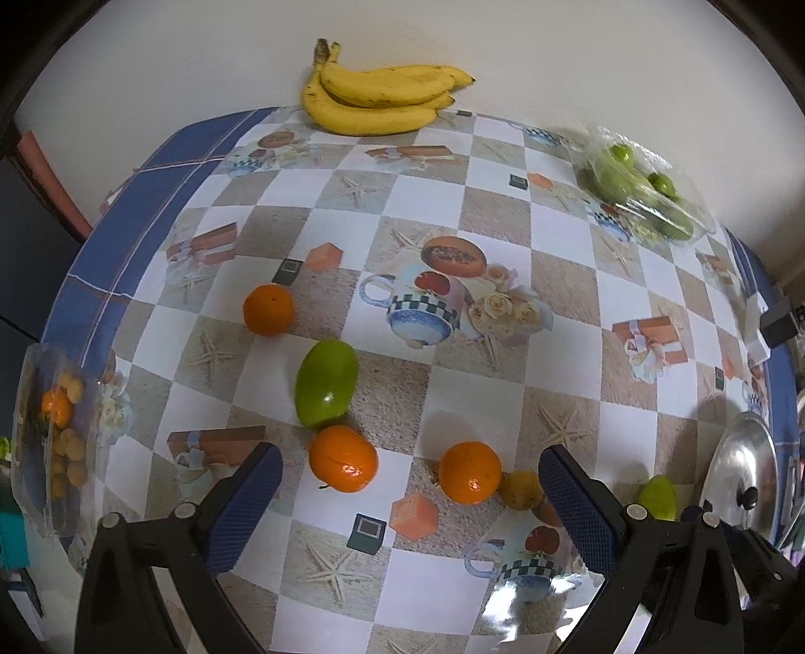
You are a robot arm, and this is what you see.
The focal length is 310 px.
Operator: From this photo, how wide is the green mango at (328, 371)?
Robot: Close to 3.5 cm.
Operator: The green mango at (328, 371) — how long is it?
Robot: 5.3 cm.
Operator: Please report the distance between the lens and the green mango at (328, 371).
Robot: Maybe 17.4 cm.
